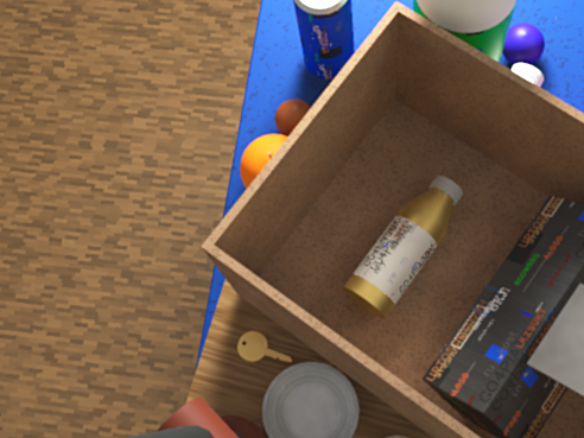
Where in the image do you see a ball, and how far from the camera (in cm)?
[290, 115], 81.4 cm

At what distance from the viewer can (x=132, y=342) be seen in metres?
1.66

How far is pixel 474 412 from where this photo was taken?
671 mm

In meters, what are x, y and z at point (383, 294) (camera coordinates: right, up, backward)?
(0.082, -0.068, -0.741)

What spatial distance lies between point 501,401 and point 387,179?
0.26 m

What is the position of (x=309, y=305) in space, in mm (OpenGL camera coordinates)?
(17, -82, -790)

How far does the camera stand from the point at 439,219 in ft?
2.49

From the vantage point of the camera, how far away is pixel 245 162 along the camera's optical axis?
0.79 meters

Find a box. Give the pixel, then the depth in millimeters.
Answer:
(527, 313), 676 millimeters

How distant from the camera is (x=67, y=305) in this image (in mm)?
1694

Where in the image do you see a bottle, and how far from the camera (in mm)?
[404,248], 748 mm

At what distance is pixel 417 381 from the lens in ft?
2.49

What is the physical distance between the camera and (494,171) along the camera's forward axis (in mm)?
811

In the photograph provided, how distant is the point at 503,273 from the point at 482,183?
0.12m

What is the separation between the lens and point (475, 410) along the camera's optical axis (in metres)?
0.66
